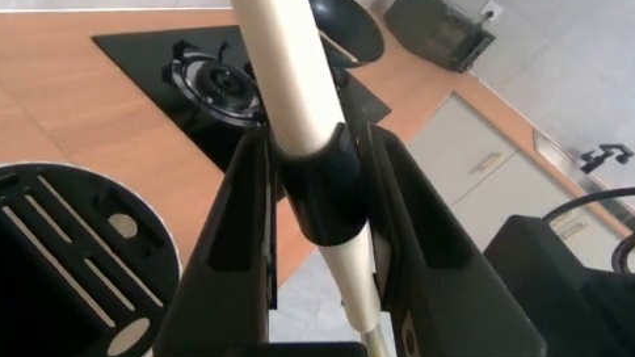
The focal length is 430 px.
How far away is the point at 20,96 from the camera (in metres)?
0.514

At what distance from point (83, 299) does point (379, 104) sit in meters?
1.015

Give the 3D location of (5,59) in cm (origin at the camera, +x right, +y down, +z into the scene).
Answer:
(-42.3, -16.1, 54.0)

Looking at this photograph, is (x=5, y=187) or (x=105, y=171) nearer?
(x=5, y=187)

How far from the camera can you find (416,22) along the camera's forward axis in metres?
1.725

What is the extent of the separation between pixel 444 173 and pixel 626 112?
2.455 feet

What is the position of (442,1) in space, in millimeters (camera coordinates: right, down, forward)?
(480, -680, 1653)

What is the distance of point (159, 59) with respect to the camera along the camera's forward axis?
75.4cm

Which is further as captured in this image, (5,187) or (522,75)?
(522,75)

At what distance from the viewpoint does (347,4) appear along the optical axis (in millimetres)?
1147

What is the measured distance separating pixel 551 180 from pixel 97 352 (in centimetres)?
170.6

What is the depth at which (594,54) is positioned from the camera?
68.34 inches

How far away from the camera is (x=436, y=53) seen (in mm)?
1768

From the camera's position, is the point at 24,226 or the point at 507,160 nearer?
the point at 24,226

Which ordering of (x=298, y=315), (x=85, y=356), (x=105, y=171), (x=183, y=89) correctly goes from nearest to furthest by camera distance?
(x=85, y=356), (x=105, y=171), (x=183, y=89), (x=298, y=315)

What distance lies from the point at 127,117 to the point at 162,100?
8.7 cm

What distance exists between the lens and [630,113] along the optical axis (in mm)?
1747

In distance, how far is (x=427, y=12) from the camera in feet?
5.573

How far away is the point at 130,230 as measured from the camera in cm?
26.1

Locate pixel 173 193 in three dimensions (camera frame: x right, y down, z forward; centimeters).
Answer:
(-19.3, 2.0, 56.0)

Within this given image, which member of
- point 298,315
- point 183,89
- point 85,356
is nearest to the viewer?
point 85,356

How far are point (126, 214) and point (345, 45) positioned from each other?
3.160 ft

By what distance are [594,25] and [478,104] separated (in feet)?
1.825
